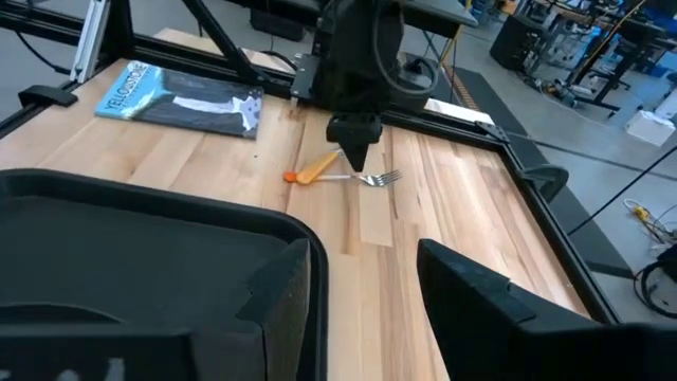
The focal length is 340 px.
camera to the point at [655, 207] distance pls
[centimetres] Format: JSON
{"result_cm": 256.1}
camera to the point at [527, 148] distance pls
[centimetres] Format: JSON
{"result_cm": 273.3}
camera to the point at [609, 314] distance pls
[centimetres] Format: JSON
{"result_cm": 39.6}
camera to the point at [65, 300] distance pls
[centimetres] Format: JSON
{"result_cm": 27.4}
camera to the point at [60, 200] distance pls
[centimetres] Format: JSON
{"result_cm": 34.2}
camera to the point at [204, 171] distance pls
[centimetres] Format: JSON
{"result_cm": 43.0}
